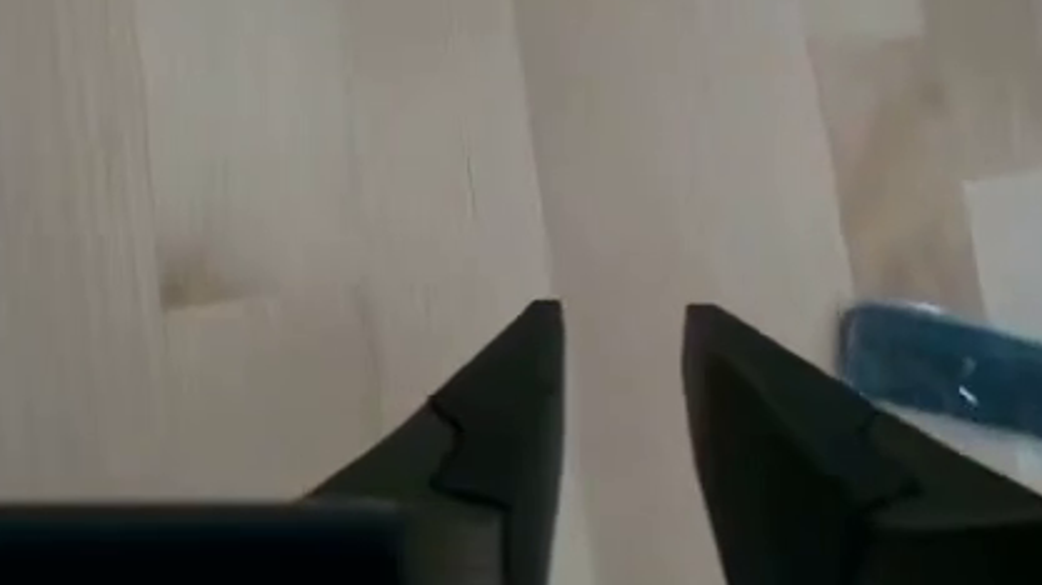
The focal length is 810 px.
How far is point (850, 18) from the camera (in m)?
0.26
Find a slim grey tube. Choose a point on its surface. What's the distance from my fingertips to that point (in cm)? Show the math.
Where the fingertips would meet: pixel (632, 341), depth: about 10.9 cm
Slim grey tube: pixel (1003, 383), depth: about 24.9 cm
Forward = object depth - fingertip depth = 24.9 - 10.9 = 14.0 cm
Right of the fingertips: about 12.8 cm
Down from the fingertips: about 3.7 cm
Straight-line distance = sqrt(forward^2 + right^2 + down^2) = sqrt(14.0^2 + 12.8^2 + 3.7^2) = 19.3 cm
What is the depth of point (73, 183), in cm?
18.4
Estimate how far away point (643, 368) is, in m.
0.22
